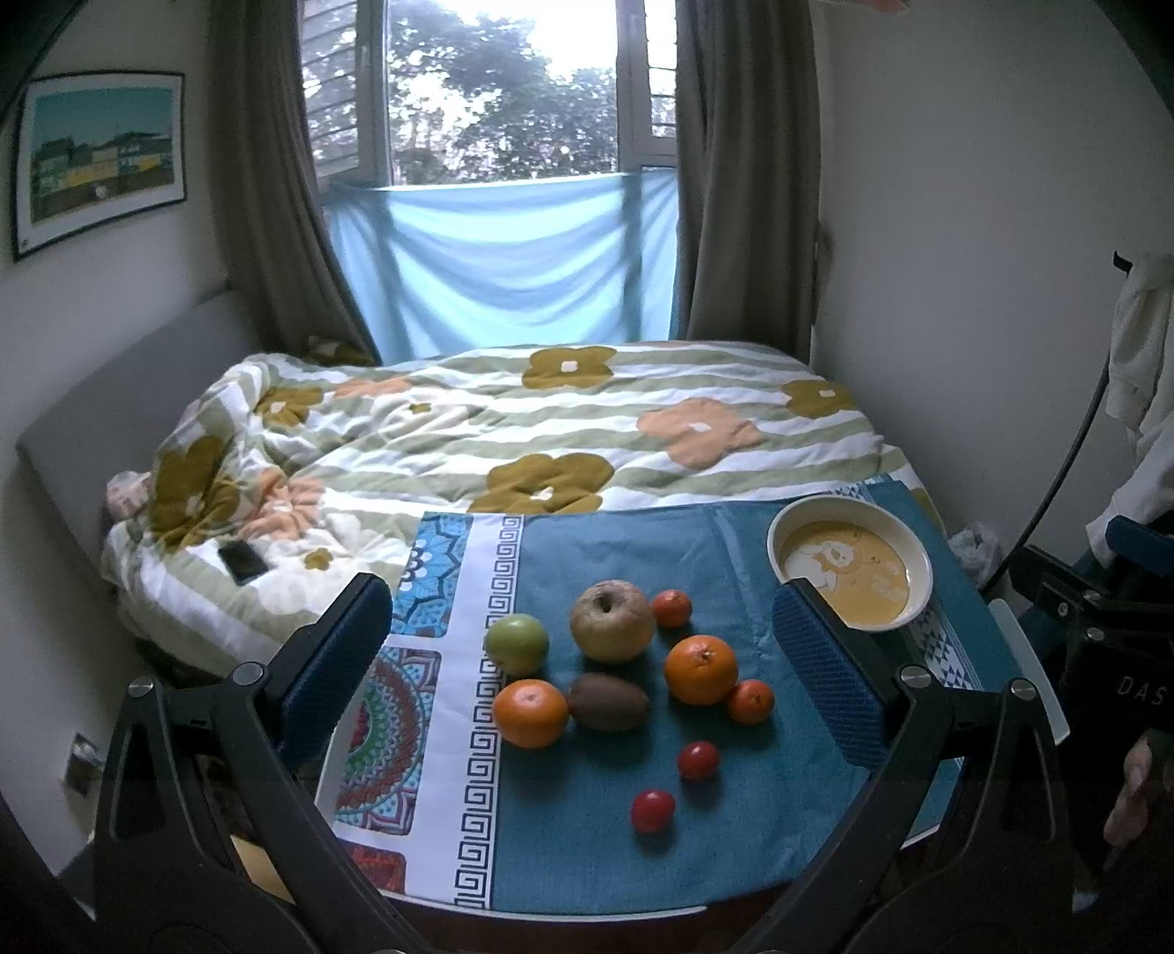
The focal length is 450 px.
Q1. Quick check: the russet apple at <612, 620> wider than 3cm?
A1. Yes

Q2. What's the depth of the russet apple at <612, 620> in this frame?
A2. From the lens, the russet apple at <612, 620> is about 34.2cm away.

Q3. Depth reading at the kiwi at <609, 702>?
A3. The camera depth at the kiwi at <609, 702> is 30.4cm.

